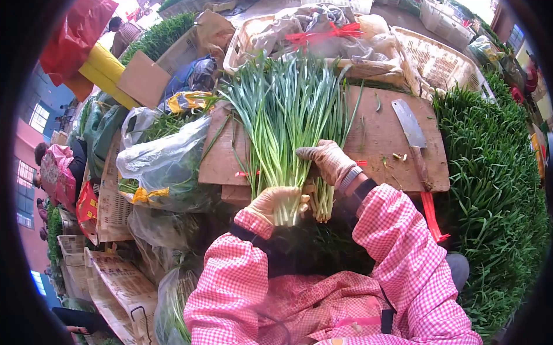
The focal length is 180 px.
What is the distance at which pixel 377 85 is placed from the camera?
47.1 centimetres

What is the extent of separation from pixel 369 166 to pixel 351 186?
0.171 metres

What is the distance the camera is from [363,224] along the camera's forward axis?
240 millimetres

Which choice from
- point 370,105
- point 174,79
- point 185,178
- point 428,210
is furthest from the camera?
point 174,79

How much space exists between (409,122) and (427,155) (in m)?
0.115

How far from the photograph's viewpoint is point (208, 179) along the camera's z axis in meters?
0.483

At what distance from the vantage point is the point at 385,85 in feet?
1.536

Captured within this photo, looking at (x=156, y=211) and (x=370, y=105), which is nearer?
(x=370, y=105)

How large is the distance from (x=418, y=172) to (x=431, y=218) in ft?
0.461

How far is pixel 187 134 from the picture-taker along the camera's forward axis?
17.98 inches

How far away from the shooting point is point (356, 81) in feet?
1.593

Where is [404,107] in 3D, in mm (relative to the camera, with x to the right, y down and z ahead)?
(398, -207, 428)

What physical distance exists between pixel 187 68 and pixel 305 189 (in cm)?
77.5

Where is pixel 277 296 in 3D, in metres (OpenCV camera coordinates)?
(-0.003, 0.268, 0.322)

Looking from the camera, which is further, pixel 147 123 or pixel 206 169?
pixel 147 123

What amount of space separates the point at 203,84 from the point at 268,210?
62.5cm

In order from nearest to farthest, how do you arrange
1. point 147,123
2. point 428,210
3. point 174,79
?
point 428,210
point 147,123
point 174,79

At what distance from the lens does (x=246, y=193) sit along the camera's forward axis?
46.8 cm

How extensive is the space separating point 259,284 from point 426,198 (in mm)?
472

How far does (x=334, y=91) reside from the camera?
45.6cm

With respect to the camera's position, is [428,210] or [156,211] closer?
[428,210]

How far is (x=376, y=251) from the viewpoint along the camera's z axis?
0.228 meters

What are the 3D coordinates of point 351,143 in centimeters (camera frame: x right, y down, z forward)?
(19.4, -7.5, 43.1)
